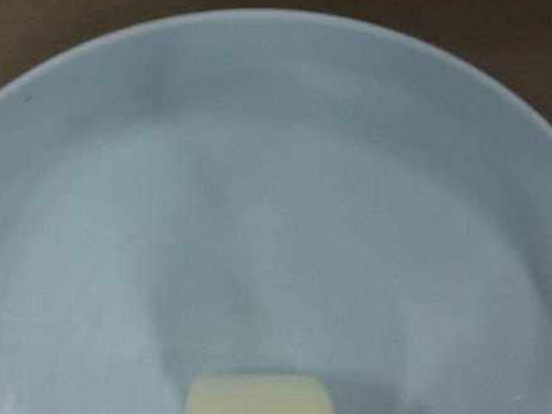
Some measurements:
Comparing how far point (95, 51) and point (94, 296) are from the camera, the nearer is point (95, 51).
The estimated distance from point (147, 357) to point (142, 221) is 1.4 inches.
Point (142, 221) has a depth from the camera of 5.5 inches.
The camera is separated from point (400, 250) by 5.8 inches.
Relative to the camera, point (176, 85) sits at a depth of 5.1 inches.
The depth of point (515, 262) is 5.8 inches.
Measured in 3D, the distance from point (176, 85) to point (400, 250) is 2.7 inches.
